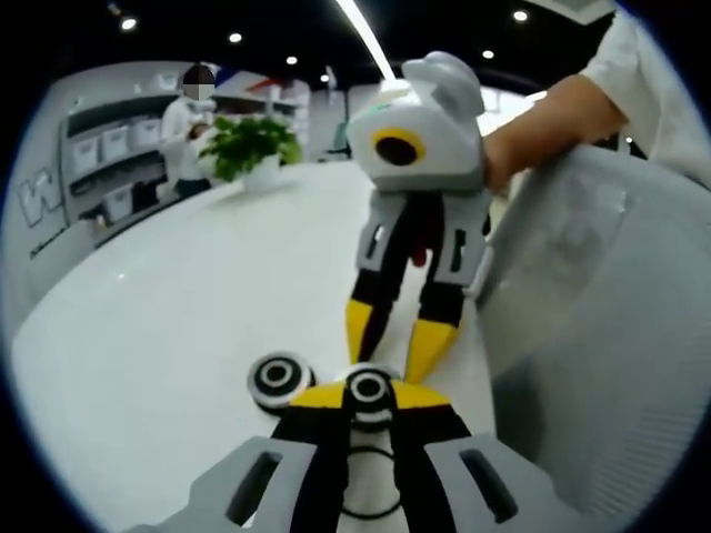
Judge whether point <369, 156> lies more than 7cm away from the camera.
yes
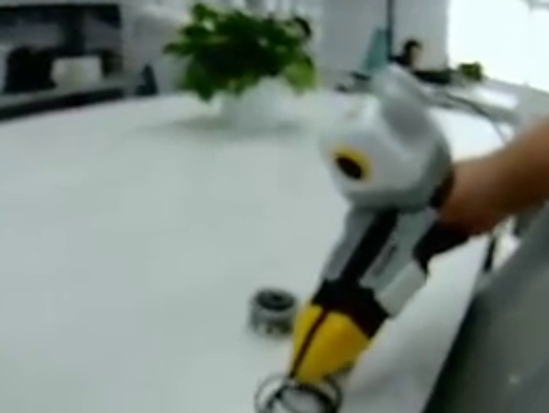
Judge whether point <226, 281> lies more than 60cm away from the camera.
no
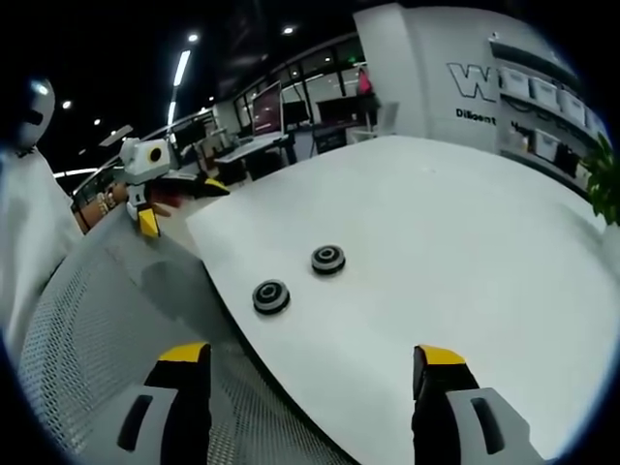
Judge whether point <153, 198> lies more than 10cm away from the camera.
yes
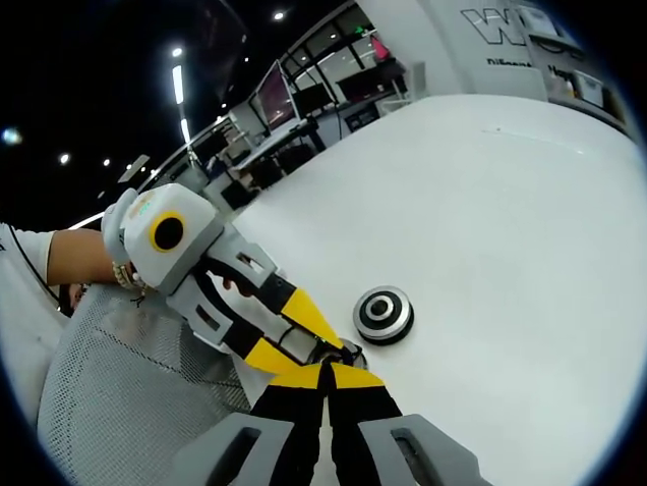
Judge whether point <328, 245> lies more than 10cm away from the camera.
yes
